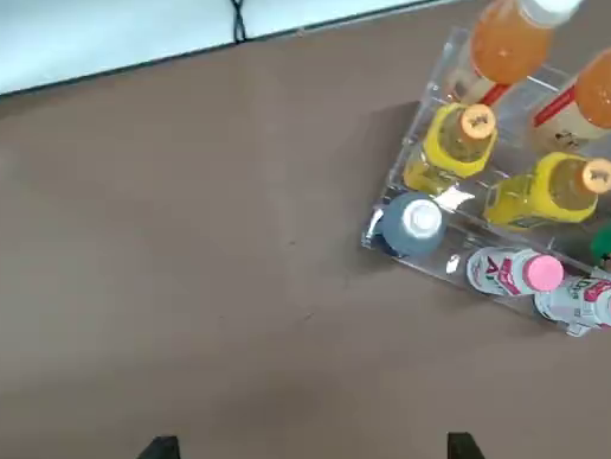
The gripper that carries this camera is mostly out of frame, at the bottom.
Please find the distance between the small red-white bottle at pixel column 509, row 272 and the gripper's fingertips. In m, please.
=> Approximately 0.426 meters.
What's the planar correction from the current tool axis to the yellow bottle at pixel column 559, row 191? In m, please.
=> Right: 0.196 meters; up: 0.100 meters.
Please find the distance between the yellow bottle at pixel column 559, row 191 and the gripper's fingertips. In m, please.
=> Approximately 0.339 meters.
